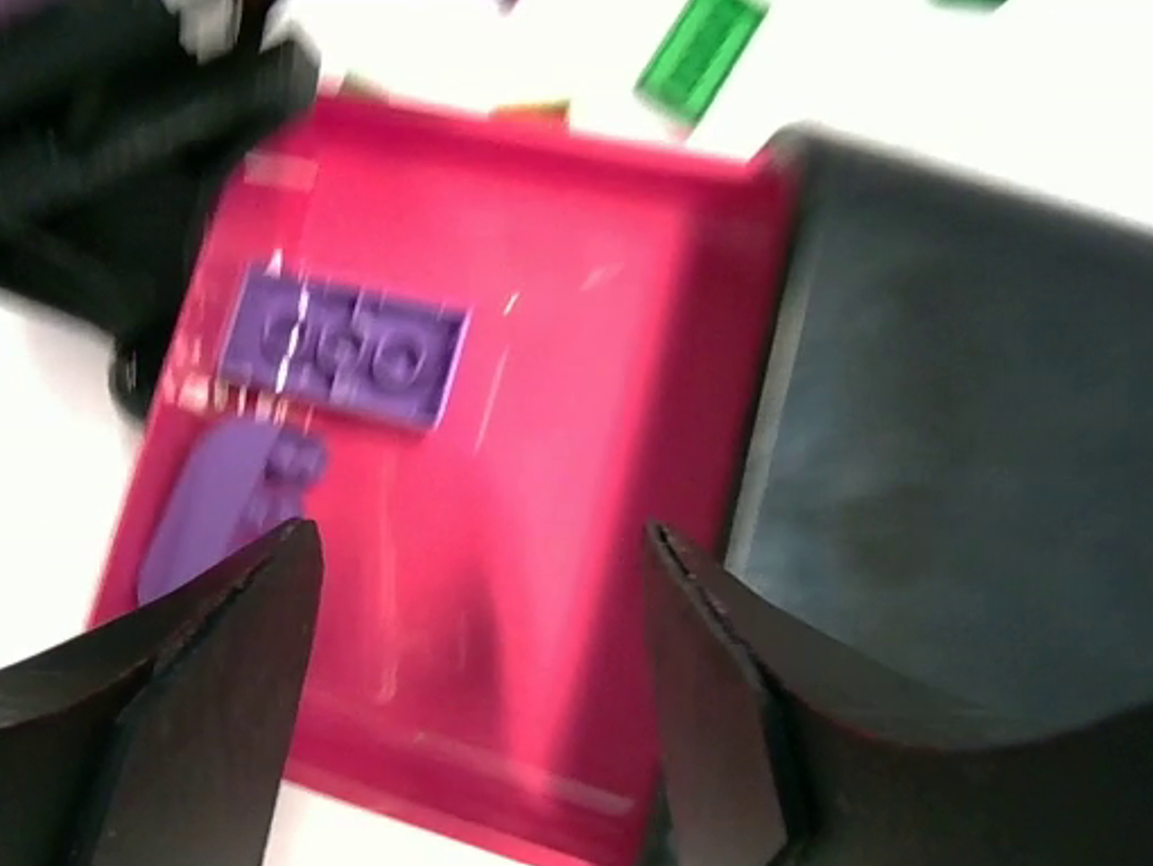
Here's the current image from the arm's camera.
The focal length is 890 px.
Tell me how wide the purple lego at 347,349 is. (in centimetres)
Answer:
Maybe 3.1 cm.
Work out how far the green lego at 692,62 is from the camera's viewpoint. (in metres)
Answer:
Looks like 0.374 m.
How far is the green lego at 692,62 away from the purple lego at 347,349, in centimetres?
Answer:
About 23.2 cm, straight-line.
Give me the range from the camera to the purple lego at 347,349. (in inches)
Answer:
I'd say 9.0 in.
